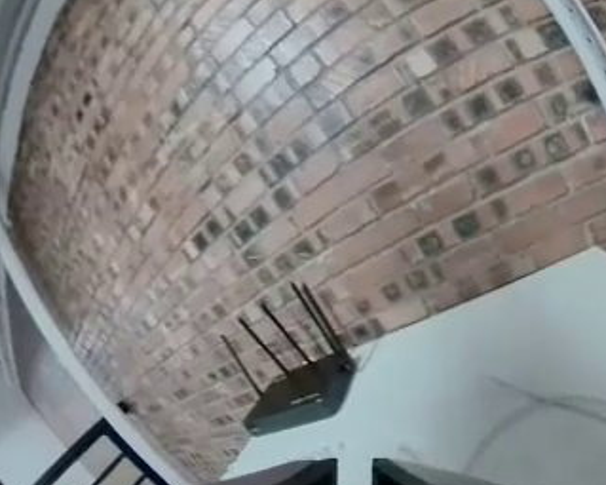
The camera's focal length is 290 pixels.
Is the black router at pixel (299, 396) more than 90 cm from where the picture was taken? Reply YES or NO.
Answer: NO
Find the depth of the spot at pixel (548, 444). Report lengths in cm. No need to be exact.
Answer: I'd estimate 16 cm.
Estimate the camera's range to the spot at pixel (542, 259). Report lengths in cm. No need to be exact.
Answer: Maybe 44 cm.
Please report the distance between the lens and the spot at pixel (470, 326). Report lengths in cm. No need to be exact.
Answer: Roughly 44 cm.
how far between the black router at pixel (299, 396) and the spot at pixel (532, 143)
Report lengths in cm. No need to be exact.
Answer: It's about 65 cm.
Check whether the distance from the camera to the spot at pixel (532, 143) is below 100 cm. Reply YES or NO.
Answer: YES
